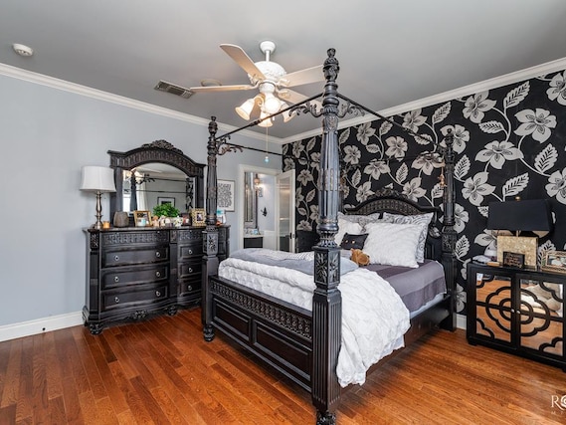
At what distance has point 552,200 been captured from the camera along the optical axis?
263 centimetres

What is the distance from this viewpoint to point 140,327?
322 centimetres

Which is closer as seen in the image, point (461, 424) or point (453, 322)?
point (461, 424)

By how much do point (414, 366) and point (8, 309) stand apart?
158 inches

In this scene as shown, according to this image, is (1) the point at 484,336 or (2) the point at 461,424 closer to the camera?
(2) the point at 461,424

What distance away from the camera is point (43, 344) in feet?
9.13

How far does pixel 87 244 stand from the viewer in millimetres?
3291

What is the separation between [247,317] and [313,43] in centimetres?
238

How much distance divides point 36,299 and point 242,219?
277 centimetres

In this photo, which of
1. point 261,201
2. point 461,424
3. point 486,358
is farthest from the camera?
point 261,201

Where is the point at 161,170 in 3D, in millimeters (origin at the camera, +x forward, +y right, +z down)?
(3904, -1692, -583)

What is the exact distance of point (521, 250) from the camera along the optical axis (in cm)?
259

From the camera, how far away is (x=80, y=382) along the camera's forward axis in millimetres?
2168

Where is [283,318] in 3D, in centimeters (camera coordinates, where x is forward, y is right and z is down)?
(202, 1, 77)

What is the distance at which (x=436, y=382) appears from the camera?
2.15m

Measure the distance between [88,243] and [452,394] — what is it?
379 cm

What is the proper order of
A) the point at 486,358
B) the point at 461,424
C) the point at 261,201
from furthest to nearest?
the point at 261,201 > the point at 486,358 > the point at 461,424

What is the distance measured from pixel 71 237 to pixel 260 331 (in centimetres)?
258

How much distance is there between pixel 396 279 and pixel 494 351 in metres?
1.34

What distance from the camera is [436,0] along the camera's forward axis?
1851mm

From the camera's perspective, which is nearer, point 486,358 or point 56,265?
point 486,358

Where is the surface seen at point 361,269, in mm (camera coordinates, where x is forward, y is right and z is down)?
(2288, 652, 469)

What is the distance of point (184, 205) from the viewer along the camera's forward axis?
13.4ft
